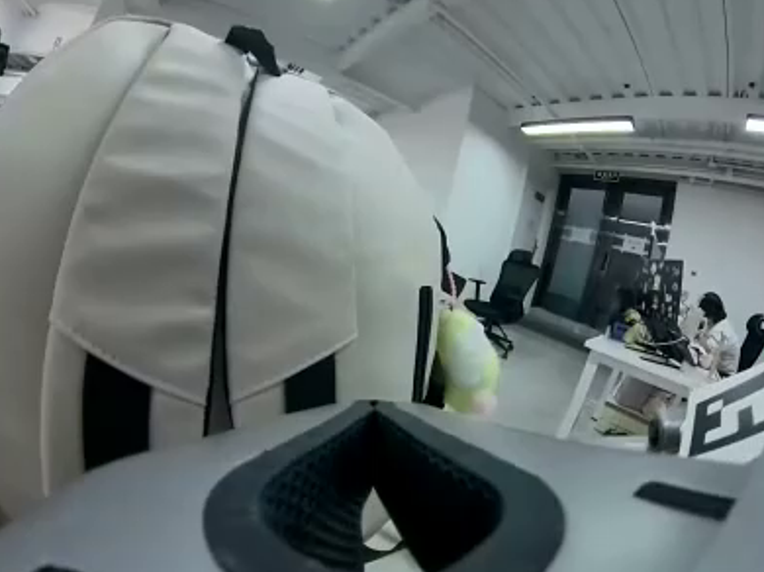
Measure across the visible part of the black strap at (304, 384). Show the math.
Actual size ≈ 2.5 cm
Edge pixels: (284, 389), (336, 378)
Apparent size = √((336 - 284)² + (389 - 378)²) = 53 px
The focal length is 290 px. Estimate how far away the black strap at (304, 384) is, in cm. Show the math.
Distance from the camera = focal length · actual size / apparent size = 290 · 2.5 / 53 = 13.7 cm
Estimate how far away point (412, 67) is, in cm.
297.9
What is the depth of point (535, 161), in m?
3.842
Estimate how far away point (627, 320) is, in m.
1.155
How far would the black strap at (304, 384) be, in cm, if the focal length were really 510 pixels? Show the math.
Distance from the camera = focal length · actual size / apparent size = 510 · 2.5 / 53 = 24.1 cm
